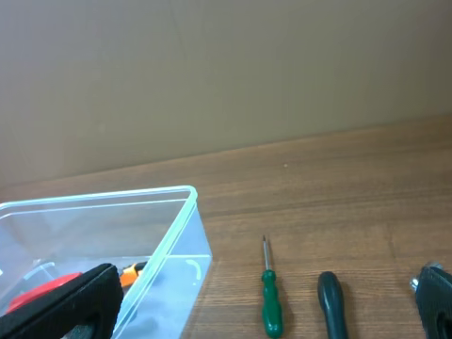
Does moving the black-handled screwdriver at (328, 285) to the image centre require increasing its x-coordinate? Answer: no
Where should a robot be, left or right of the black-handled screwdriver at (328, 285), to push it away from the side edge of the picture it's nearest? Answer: right
